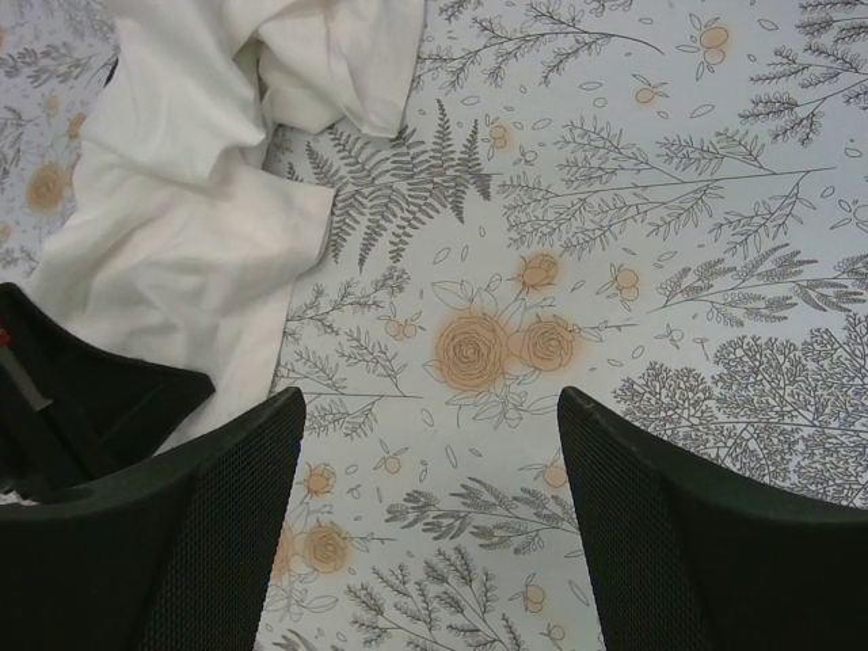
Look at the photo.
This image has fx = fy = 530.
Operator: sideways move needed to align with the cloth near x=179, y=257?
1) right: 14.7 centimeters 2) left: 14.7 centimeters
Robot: 2)
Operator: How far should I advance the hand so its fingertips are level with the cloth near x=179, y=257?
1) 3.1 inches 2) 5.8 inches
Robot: 2)
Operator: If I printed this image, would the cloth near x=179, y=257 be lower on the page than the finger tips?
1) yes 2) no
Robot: 2)
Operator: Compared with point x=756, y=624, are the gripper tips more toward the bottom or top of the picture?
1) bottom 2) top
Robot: 2)
